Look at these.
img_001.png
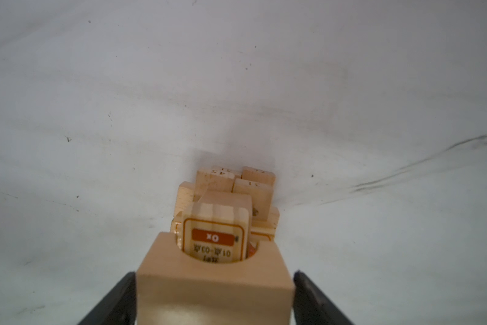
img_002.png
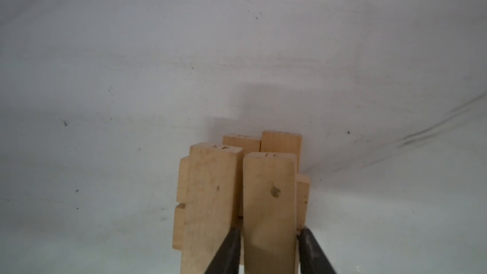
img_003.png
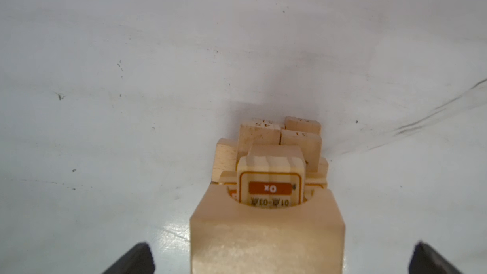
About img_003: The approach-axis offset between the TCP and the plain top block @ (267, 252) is 0.6 centimetres.
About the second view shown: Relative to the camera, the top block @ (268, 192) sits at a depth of 8.7 centimetres.
